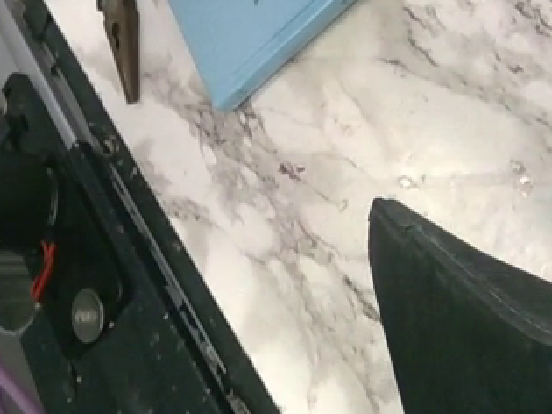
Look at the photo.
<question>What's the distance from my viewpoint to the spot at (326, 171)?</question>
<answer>~30.5 centimeters.</answer>
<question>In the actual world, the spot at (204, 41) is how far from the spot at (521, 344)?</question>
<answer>~28.1 centimeters.</answer>
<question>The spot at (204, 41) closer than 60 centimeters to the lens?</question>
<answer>Yes.</answer>
